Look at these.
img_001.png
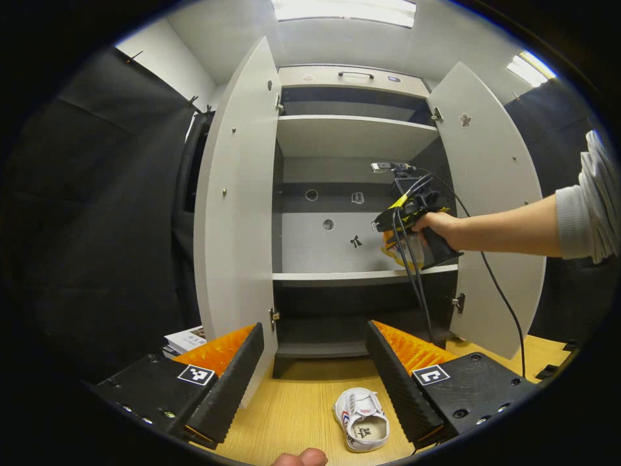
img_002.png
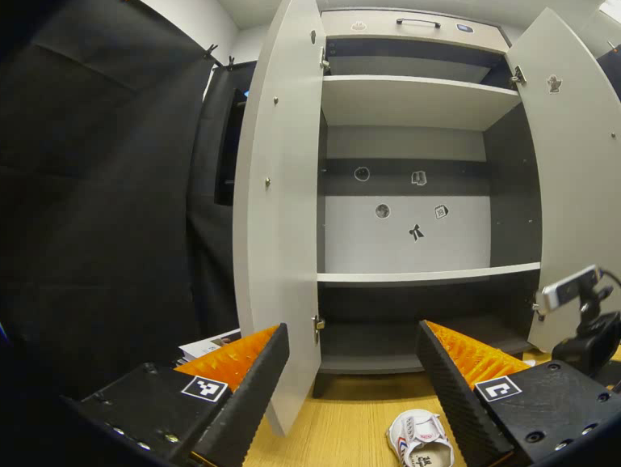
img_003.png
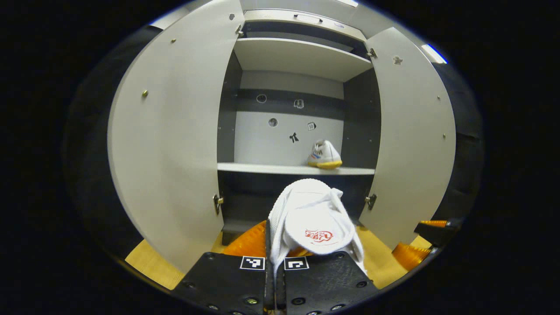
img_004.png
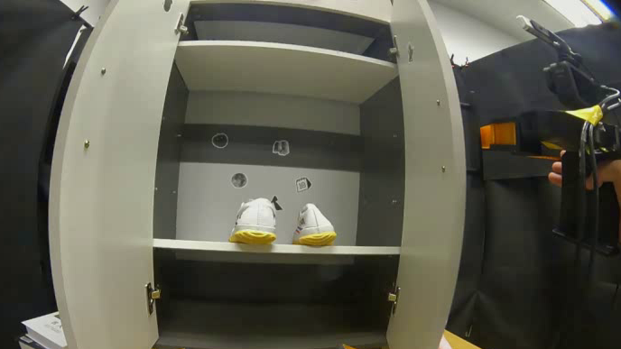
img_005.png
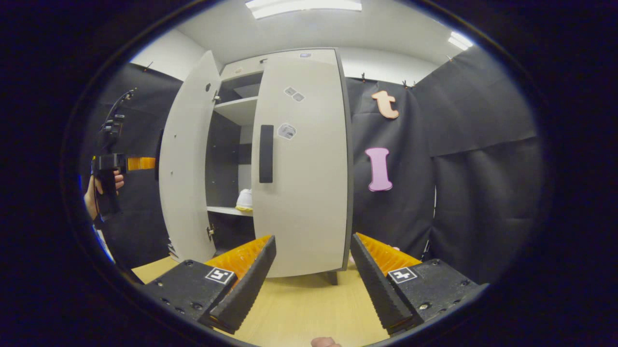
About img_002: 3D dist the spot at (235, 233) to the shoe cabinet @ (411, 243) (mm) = 591
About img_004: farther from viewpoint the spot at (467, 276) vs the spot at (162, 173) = spot at (467, 276)
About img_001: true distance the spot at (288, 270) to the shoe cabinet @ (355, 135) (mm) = 548
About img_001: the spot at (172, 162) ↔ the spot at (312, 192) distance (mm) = 730
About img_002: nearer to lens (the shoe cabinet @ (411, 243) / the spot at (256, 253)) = spot at (256, 253)
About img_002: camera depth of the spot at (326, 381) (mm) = 560
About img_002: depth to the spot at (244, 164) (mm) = 205
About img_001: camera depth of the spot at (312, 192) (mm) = 703
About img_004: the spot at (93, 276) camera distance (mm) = 231
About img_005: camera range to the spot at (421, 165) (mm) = 841
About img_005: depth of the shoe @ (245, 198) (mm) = 411
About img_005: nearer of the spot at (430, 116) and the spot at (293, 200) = spot at (293, 200)
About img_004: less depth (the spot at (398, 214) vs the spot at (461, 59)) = spot at (398, 214)
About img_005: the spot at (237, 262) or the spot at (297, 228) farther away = spot at (297, 228)
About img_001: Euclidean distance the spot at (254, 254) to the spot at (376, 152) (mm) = 581
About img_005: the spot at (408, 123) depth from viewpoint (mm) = 884
